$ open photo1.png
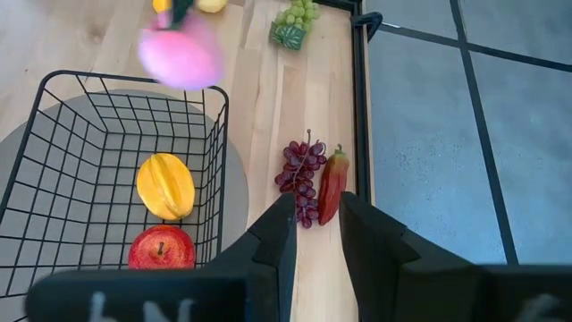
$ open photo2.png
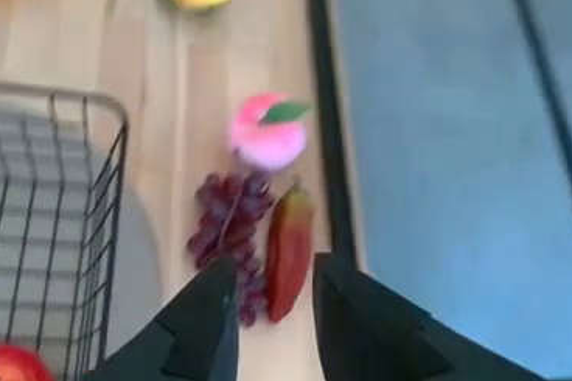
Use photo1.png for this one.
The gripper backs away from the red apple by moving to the right.
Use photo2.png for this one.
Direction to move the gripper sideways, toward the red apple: left.
